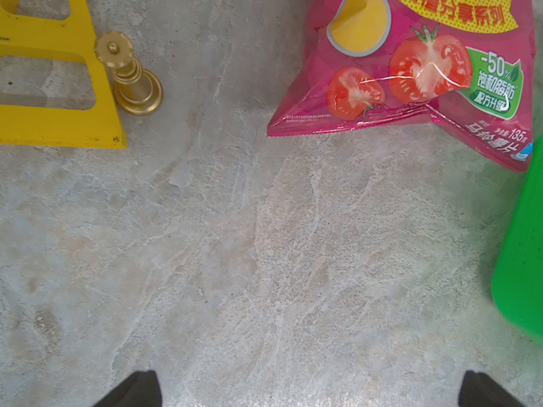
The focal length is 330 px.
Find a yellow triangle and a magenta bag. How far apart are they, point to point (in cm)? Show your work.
Yellow triangle: at (1, 31), depth ≈ 19.9 cm
Magenta bag: at (419, 25), depth ≈ 20.0 cm
Offset in the image plane ≈ 25.6 cm
Depth offset = 20.0 - 19.9 = 0.1 cm
Straight-line distance = sqrt(offset in the image plane^2 + depth offset^2) = sqrt(25.6^2 + 0.1^2) = 25.6 cm
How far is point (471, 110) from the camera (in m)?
0.22
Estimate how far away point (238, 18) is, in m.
0.26
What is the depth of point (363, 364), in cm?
27.0
